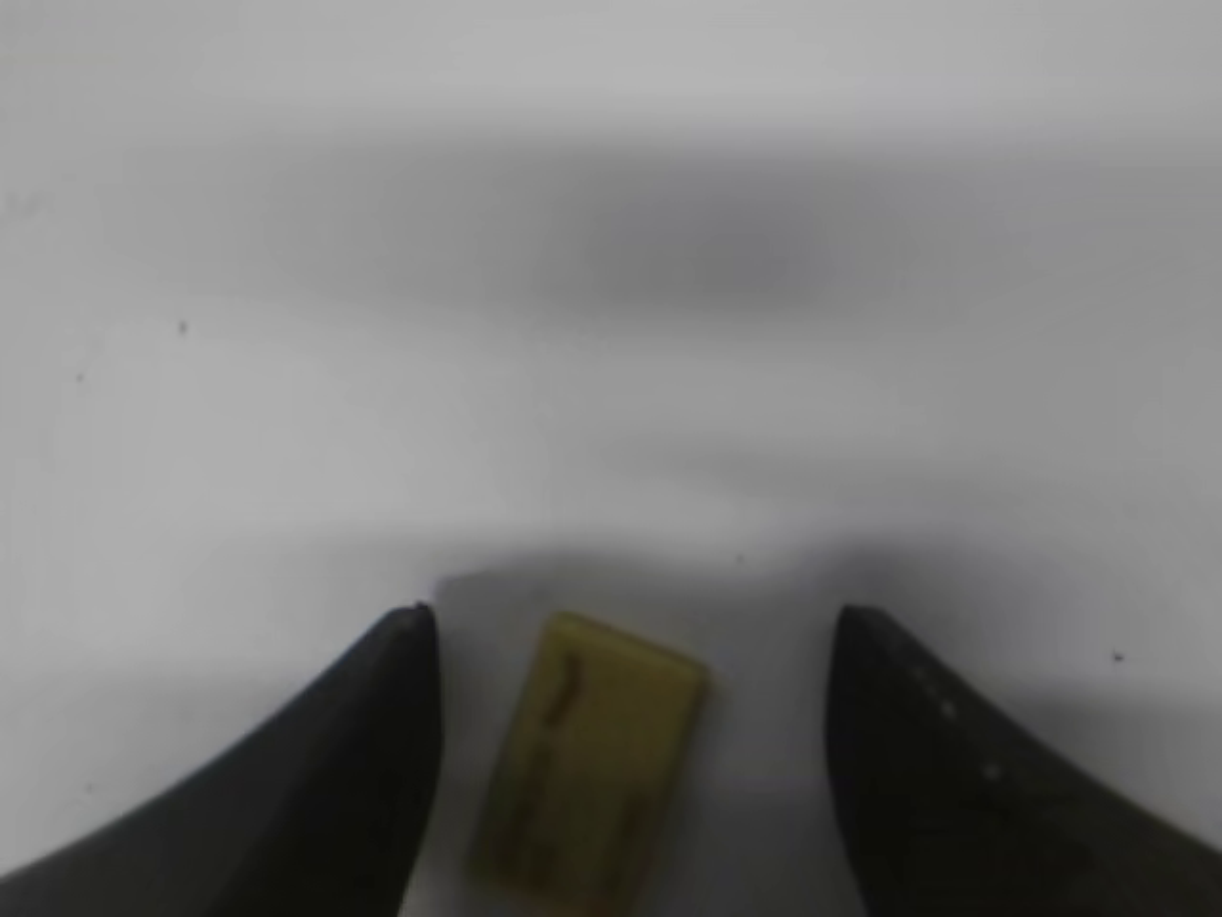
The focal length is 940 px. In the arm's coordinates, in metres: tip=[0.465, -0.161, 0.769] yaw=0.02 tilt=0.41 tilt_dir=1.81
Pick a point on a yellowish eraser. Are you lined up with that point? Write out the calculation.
Yellowish eraser: at (589, 780)
Spot straight below the gripper: (629, 669)
Offset right in the image ≈ -0.005 m
Offset up in the image ≈ -0.013 m
Image right, in the arm's axes = (cos(yaw), sin(yaw)) = (cos(0.02), sin(0.02)) = (1.000, 0.020)
Image up, in the arm's axes = (-sin(yaw), cos(yaw)) = (-0.020, 1.000)
Move = offset right · image right + offset up · image up = -0.005 · (1.000, 0.020) + (-0.013) · (-0.020, 1.000) = (-0.005, -0.013) m
New position = tip + move = (0.465, -0.161) + (-0.005, -0.013) = (0.460, -0.174) m
Distance to move = √((-0.005)² + (-0.013)²) = 0.014 m
Lined up (within 0.02 m)? 0.014 < 0.02, so yes
